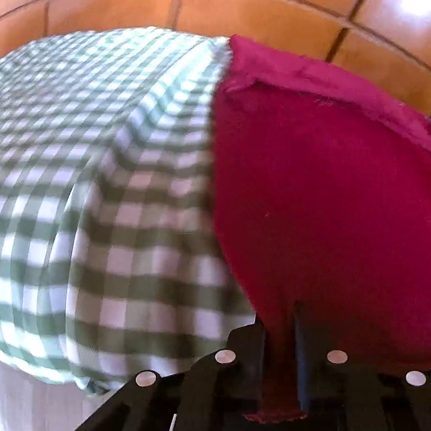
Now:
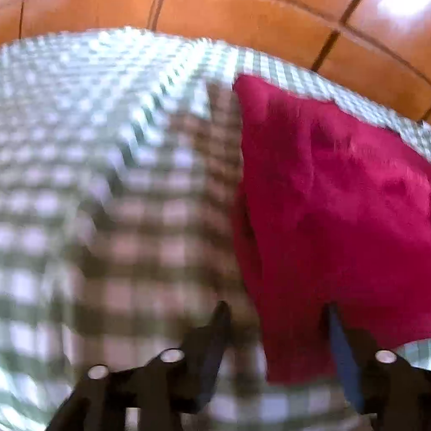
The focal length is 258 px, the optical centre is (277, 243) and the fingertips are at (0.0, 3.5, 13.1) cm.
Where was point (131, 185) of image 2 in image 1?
[139, 161]
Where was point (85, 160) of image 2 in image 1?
[101, 138]
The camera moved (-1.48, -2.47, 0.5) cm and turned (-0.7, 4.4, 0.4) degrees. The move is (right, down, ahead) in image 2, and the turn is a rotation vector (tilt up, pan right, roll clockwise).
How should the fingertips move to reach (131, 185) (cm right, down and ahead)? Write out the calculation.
In image 1: (139, 161)
Lens distortion: too large to triangulate
Depth ≈ 15.6 cm
Right of the camera ≈ -10.2 cm
Down from the camera ≈ -4.1 cm
Offset = (right, down, depth) - fingertips = (-10.2, -4.1, 15.6) - (0.0, 3.5, 13.1) = (-10.2, -7.6, 2.5) cm
Between the fingers? no
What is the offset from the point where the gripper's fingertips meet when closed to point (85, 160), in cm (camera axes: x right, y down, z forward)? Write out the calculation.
In image 1: (101, 138)
Lens distortion: too large to triangulate
Depth ≈ 15.0 cm
Right of the camera ≈ -14.8 cm
Down from the camera ≈ -6.4 cm
Offset = (right, down, depth) - fingertips = (-14.8, -6.4, 15.0) - (0.0, 3.5, 13.1) = (-14.8, -9.9, 1.9) cm
Between the fingers? no
